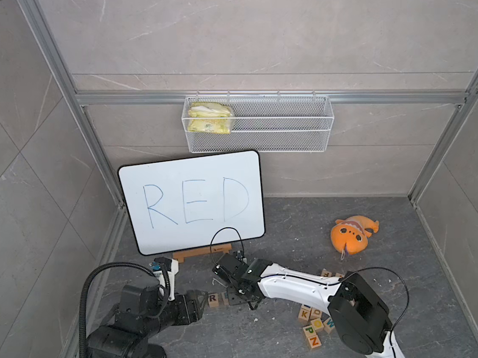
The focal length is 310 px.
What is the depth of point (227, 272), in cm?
75.8
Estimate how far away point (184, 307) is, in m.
0.636
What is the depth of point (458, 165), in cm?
102.7
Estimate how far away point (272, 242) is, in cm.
109.5
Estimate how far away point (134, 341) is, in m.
0.502
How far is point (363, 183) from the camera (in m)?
1.223
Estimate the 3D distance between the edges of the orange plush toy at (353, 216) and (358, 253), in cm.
13.0
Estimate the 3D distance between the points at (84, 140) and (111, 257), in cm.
40.3
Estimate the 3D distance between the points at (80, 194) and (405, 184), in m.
1.200
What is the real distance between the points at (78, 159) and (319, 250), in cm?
85.1
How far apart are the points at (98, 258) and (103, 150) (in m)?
0.385
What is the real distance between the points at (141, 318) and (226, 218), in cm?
51.2
